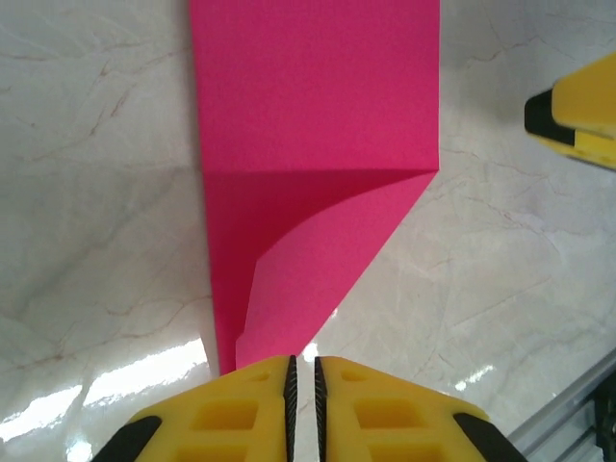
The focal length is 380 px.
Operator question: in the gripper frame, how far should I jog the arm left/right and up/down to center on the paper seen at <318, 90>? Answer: right 0.006m, up 0.057m
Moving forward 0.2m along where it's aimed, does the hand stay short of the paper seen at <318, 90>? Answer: no
